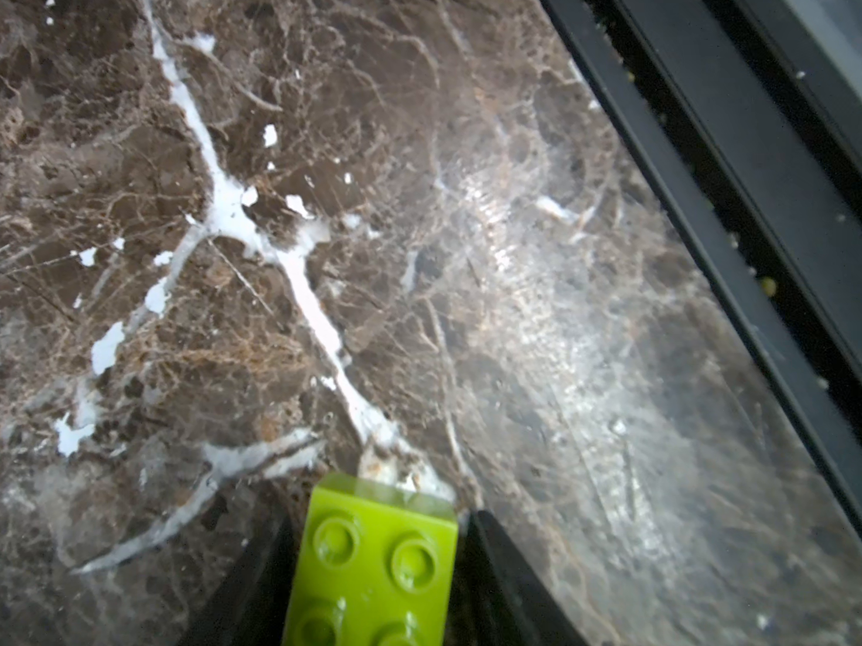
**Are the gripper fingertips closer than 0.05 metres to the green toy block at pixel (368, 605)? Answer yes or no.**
yes

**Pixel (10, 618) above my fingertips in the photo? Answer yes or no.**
no

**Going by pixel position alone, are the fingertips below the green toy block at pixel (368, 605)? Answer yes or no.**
no

